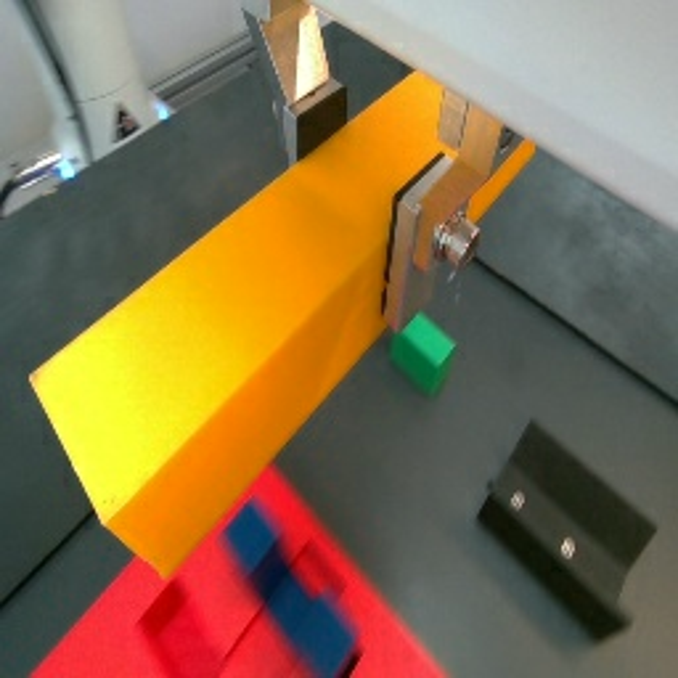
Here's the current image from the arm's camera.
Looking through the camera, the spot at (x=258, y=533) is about 28.3 cm away.
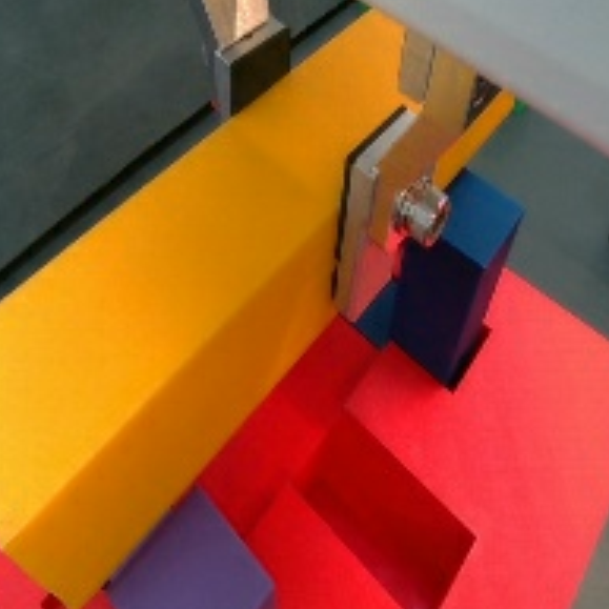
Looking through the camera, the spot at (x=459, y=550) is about 19.2 cm away.
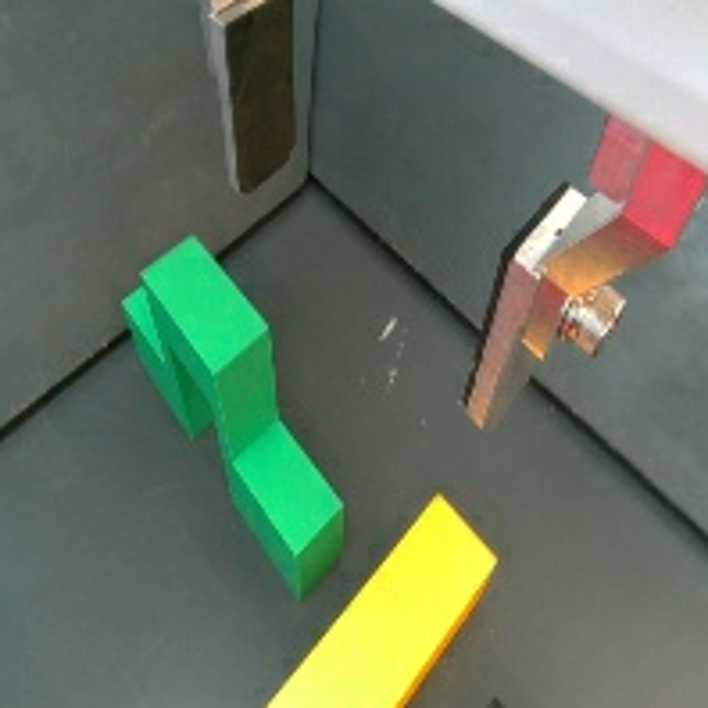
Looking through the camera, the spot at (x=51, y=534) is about 30.1 cm away.
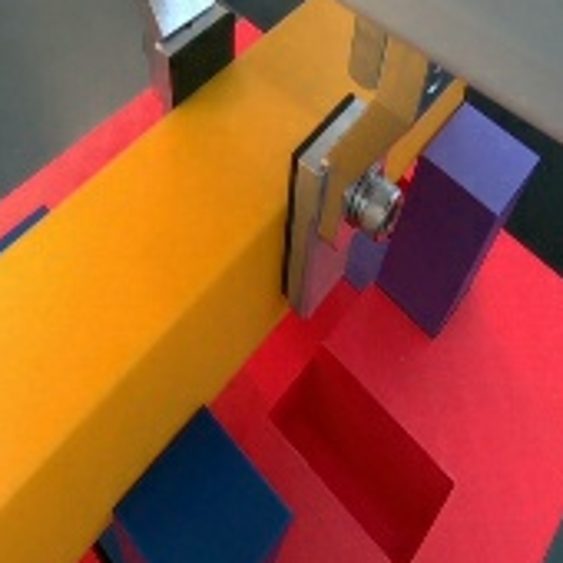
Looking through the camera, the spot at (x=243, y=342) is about 13.2 cm away.
